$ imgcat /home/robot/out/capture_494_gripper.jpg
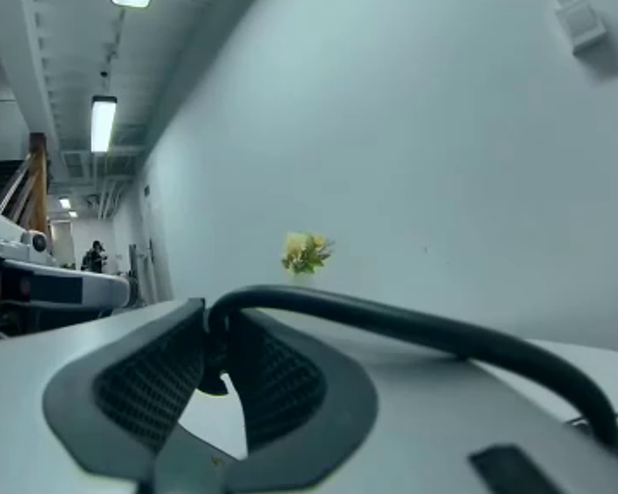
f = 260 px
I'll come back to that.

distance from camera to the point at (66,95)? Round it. 1.4 m
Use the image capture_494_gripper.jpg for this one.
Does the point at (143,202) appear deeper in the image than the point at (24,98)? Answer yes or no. Yes
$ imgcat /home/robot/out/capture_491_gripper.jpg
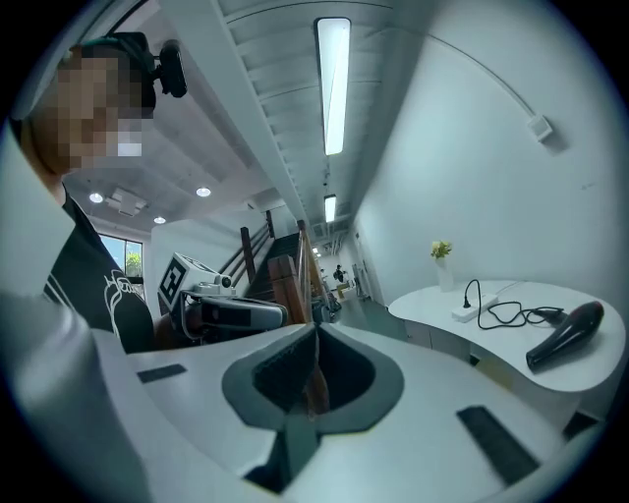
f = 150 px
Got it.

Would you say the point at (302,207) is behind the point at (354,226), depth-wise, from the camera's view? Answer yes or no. No
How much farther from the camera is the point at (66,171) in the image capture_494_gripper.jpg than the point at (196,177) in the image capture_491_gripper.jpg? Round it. 0.5 m
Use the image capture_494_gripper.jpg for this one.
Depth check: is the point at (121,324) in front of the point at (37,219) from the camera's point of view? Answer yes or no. Yes
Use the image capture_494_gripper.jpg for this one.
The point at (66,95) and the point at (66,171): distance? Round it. 1.7 m
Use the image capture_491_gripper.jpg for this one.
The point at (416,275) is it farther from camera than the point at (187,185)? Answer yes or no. No
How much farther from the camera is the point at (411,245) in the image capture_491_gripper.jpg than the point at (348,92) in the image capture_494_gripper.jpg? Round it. 0.7 m
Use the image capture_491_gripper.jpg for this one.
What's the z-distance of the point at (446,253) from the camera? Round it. 0.7 m
